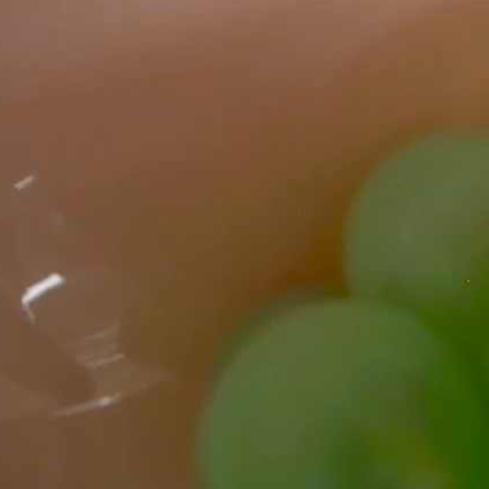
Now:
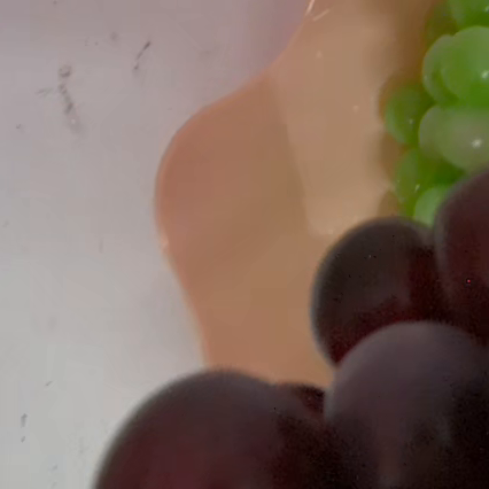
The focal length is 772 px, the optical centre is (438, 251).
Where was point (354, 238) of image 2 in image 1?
moved
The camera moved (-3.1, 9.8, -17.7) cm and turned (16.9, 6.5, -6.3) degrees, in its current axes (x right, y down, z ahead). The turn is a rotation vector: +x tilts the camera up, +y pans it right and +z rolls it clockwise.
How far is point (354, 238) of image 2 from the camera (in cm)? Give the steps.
In image 1: it moved, so can't triangulate
Depth ~ 9.5 cm
